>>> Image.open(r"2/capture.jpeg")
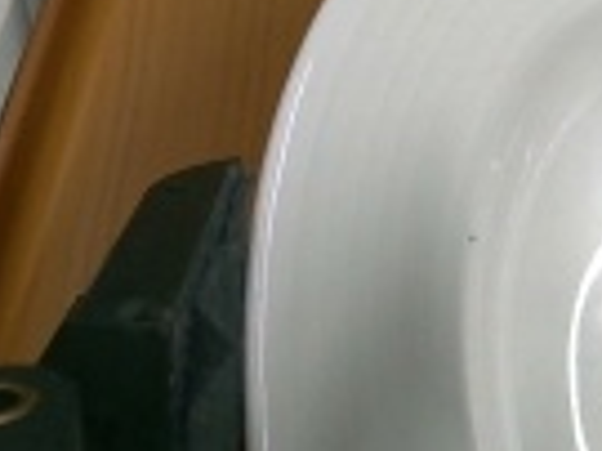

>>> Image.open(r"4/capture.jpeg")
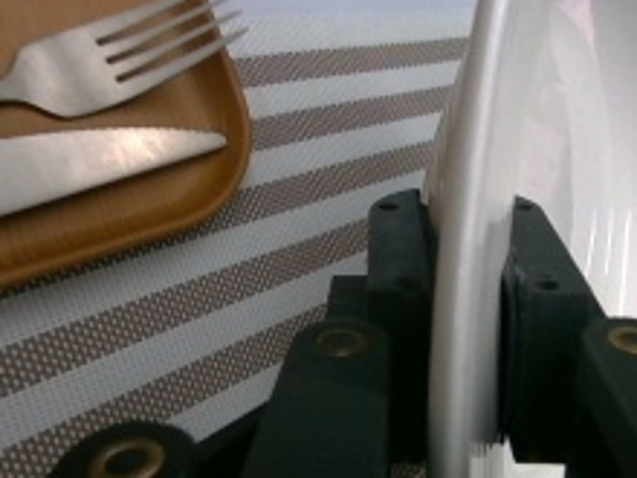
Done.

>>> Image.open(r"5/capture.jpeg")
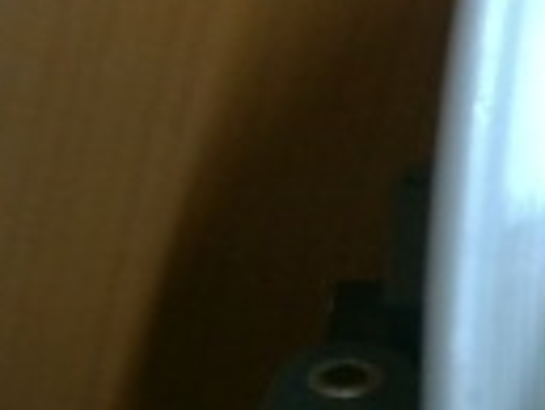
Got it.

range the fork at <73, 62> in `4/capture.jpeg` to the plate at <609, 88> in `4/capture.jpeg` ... 151 mm
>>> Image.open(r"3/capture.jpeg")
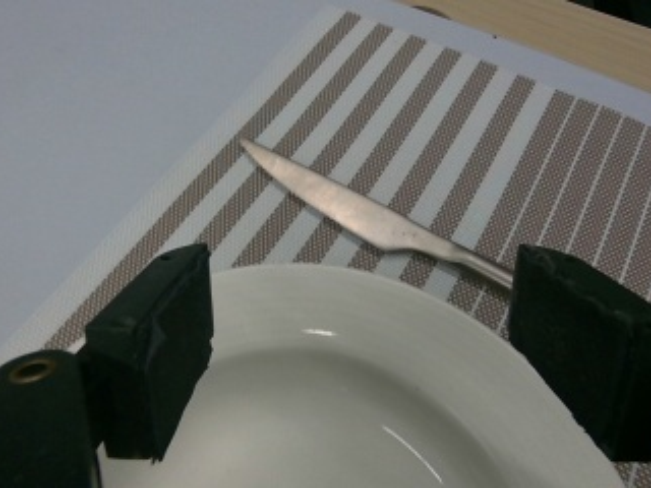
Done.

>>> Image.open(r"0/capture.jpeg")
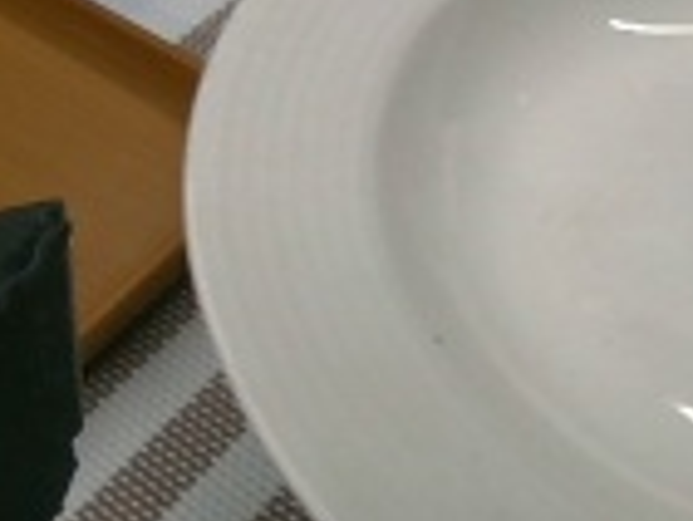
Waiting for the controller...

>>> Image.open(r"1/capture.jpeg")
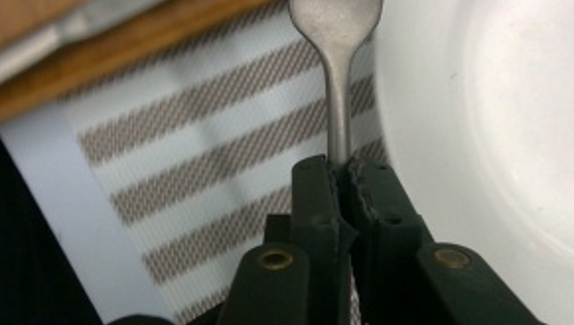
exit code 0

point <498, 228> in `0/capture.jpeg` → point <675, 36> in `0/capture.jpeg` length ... 65 mm
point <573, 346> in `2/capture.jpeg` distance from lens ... 155 mm
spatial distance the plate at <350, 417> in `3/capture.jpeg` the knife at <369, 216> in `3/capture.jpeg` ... 91 mm
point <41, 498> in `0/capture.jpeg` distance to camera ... 86 mm
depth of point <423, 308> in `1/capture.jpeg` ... 66 mm
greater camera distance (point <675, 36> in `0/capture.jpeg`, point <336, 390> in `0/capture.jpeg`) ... Point <675, 36> in `0/capture.jpeg`
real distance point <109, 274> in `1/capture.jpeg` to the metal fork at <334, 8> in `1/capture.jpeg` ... 111 mm
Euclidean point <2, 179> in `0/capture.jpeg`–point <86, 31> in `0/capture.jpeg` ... 39 mm
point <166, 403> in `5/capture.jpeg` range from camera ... 118 mm
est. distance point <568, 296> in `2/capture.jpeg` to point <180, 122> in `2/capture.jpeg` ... 69 mm
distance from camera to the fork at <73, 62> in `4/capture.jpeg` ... 181 mm
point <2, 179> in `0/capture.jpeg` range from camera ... 209 mm
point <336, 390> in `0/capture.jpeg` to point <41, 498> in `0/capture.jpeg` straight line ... 64 mm
